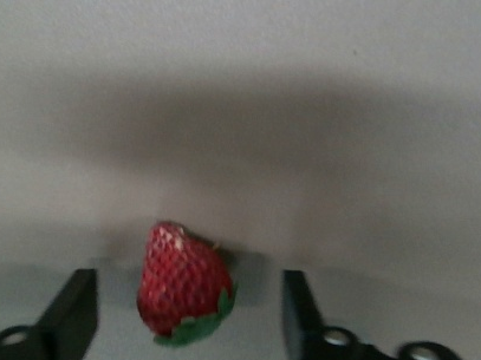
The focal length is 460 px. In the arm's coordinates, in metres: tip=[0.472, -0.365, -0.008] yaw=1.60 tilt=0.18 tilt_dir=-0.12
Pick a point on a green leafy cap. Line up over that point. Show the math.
Green leafy cap: at (193, 331)
Where the gripper would land: (188, 291)
Gap right in the image ≈ 0.003 m
Gap up in the image ≈ 0.005 m, after correcting for the viewing angle (in raw pixels, the point is below the landing spot)
Image right, in the arm's axes = (cos(yaw), sin(yaw)) = (cos(1.60), sin(1.60)) = (-0.029, 1.000)
Image up, in the arm's axes = (-sin(yaw), cos(yaw)) = (-1.000, -0.029)
Move = gap right × image right + gap up × image up = 0.003 × (-0.029, 1.000) + 0.005 × (-1.000, -0.029) = (-0.005, 0.003) m
Goal = tip + move = (0.472, -0.365) + (-0.005, 0.003) = (0.467, -0.362) m
Length of the move = √((-0.005)² + 0.003²) = 0.006 m
Lined up before the move (within 0.02 m)? 0.006 < 0.02, so yes
